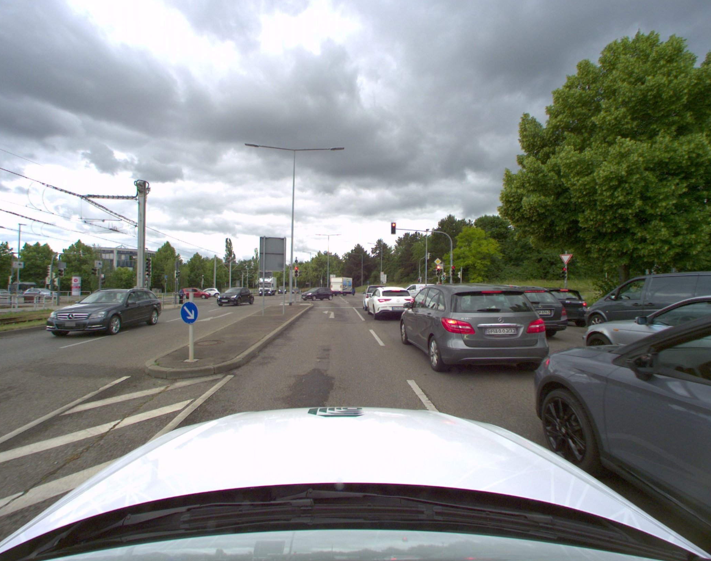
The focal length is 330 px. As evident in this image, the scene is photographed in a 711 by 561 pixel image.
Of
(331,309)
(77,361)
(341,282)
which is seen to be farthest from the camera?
(341,282)

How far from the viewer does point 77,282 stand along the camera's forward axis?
59894 mm

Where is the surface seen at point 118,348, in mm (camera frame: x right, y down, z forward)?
(-5999, 1689, 7914)

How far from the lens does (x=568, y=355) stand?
9.62ft

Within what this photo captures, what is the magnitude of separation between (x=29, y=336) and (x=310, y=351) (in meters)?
9.55

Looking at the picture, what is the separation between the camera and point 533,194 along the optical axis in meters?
15.0

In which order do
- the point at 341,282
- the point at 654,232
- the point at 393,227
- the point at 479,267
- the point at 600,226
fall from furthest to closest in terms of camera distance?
the point at 479,267 → the point at 341,282 → the point at 393,227 → the point at 600,226 → the point at 654,232

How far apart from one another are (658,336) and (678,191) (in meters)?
14.8

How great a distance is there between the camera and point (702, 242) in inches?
498

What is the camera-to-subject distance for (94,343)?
28.1 ft

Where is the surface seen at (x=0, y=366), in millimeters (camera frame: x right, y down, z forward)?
(-6929, 1654, 5926)

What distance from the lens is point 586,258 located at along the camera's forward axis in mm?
19834

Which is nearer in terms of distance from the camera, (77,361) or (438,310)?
(438,310)

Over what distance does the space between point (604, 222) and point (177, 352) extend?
16.0 m

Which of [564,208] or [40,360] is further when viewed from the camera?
[564,208]

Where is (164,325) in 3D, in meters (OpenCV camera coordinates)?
(-7.58, 1.75, 12.51)

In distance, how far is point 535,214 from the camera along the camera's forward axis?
1550cm

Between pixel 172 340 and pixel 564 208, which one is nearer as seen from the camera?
pixel 172 340

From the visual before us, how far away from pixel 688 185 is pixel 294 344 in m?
16.0

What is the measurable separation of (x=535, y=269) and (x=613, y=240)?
180 ft

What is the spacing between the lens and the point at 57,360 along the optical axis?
257 inches

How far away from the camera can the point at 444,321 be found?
563 centimetres

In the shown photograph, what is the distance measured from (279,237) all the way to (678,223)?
15658 millimetres
